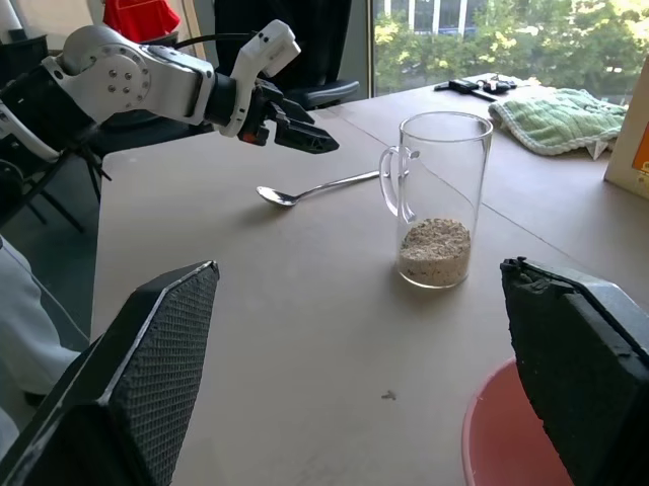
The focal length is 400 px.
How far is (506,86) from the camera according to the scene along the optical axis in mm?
710

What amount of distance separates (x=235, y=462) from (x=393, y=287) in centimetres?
17.5

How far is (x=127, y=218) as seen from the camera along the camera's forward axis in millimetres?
449

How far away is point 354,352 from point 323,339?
0.025m

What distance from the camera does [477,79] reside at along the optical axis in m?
0.769

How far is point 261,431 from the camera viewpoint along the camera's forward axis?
23.9 cm

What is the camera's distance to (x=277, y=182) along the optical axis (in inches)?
19.33

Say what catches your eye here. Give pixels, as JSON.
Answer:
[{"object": "mug", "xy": [437, 192]}]

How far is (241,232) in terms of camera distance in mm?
409

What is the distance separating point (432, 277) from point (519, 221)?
0.143m

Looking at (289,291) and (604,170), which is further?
(604,170)

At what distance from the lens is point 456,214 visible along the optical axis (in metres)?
0.285

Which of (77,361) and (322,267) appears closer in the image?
(77,361)

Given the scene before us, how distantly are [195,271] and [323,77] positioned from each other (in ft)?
2.760

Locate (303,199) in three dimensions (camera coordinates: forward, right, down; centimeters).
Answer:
(45.2, -2.0, -5.1)

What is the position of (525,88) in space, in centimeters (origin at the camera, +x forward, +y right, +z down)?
(69.7, 35.6, -27.5)

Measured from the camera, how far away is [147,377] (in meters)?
0.064
